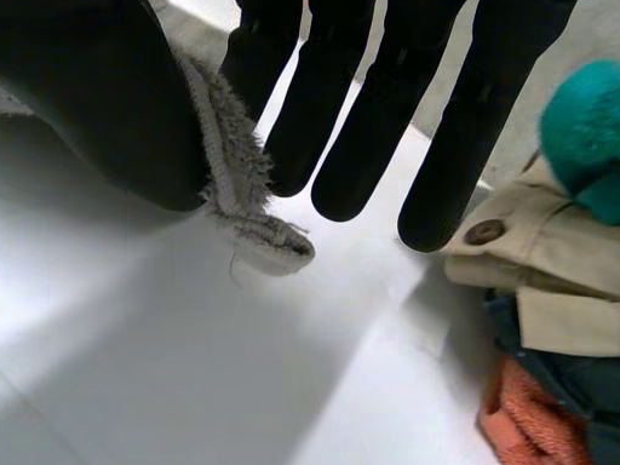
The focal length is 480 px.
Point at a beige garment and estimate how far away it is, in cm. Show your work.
Position in the image: (590, 280)
Opposite edges: (531, 348), (600, 222)
Span in the image = √((600 − 531)² + (348 − 222)²) = 144 px
Actual span ≈ 5.9 cm
Depth = focal length × actual span / span in the image = 480 × 5.9 / 144 = 19.7 cm
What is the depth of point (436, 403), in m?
0.214
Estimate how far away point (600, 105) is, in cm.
16.7
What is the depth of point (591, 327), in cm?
17.6
